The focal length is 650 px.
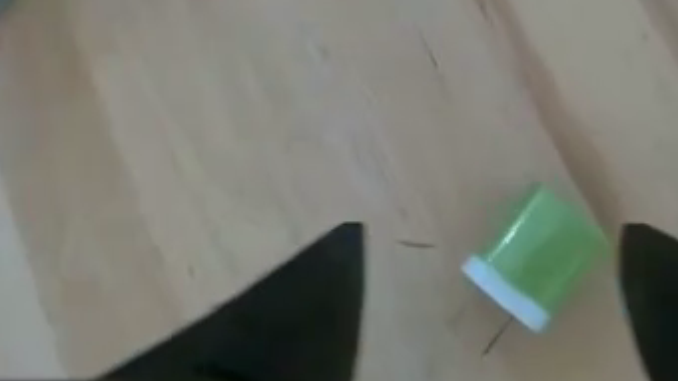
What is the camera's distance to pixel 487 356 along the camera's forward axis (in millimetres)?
206

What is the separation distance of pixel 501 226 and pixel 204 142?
0.11 metres

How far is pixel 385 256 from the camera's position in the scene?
21.7 cm

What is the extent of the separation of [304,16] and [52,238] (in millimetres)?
123

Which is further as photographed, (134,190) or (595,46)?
(134,190)

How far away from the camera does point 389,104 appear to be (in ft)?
0.72

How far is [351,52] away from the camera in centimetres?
22.5

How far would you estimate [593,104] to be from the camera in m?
0.20

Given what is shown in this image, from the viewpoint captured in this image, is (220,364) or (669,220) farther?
(669,220)

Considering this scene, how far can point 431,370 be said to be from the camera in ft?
0.69

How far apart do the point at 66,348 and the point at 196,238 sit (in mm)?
61

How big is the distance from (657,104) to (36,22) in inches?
9.14

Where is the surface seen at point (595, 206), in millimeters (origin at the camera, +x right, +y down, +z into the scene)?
(82, 5, 198)

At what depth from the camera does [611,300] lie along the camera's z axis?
0.642 feet

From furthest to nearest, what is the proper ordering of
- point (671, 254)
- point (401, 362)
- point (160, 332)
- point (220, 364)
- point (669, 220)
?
point (160, 332) > point (401, 362) > point (669, 220) > point (671, 254) > point (220, 364)

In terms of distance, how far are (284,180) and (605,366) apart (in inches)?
4.78

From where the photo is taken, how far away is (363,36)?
0.22m

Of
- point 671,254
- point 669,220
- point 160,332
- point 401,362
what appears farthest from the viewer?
point 160,332

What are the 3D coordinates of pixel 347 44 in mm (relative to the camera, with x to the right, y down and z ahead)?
(4, -51, 226)

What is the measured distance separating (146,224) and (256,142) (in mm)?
49

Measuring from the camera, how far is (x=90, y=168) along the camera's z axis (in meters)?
0.25

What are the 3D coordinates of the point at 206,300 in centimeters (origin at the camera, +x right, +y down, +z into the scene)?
(-4.4, 3.7, 23.5)

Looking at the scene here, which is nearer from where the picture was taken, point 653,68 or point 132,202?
point 653,68
